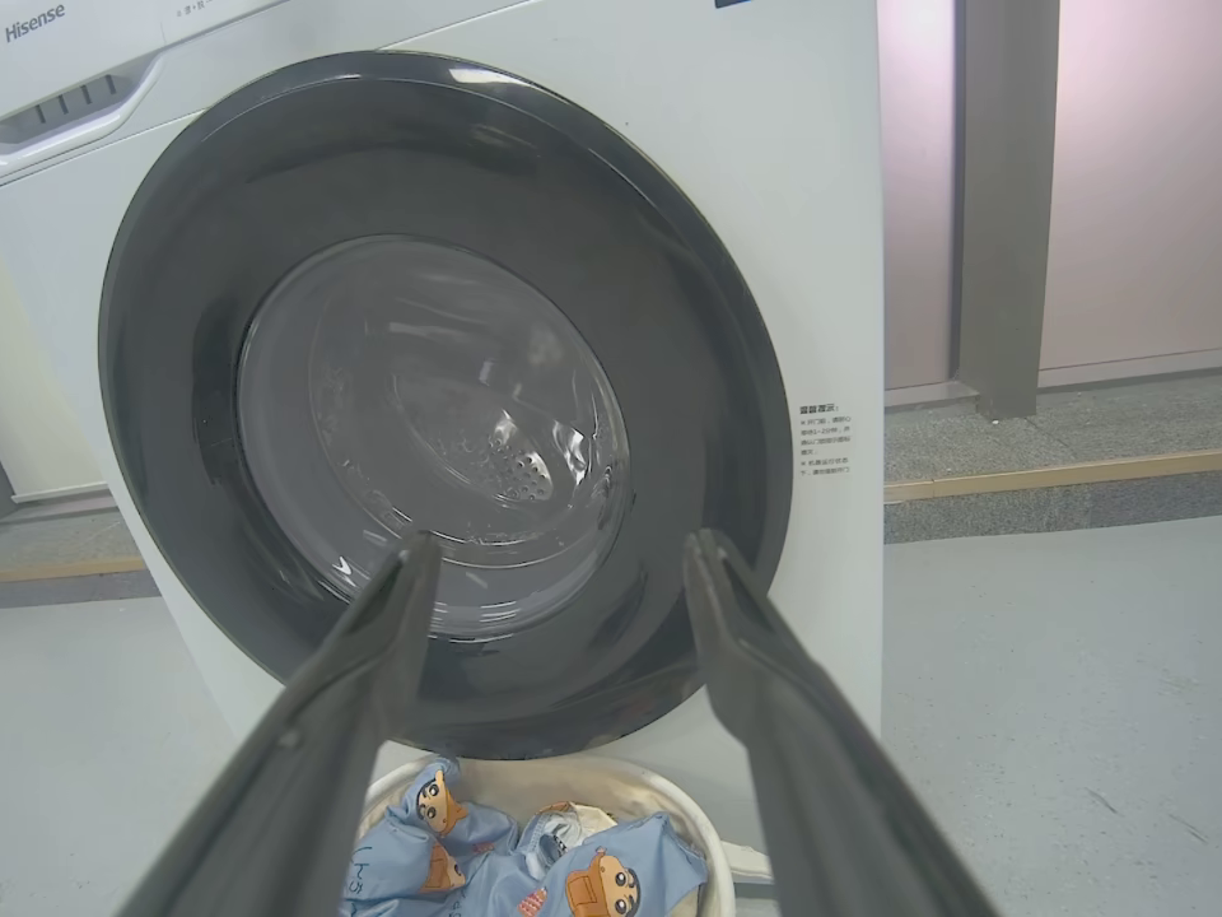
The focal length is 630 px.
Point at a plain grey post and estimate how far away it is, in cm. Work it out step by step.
Location: (989, 352)
Edges: (959, 208), (1049, 209)
Apparent size = √((1049 - 959)² + (209 - 208)²) = 90 px
Real size ≈ 15.6 cm
Distance from the camera = focal length · real size / apparent size = 630 · 15.6 / 90 = 109.2 cm
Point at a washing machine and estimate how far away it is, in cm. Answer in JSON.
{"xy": [441, 246], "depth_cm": 39.2}
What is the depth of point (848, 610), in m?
0.43
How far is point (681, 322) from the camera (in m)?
0.35
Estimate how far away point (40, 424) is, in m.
1.66
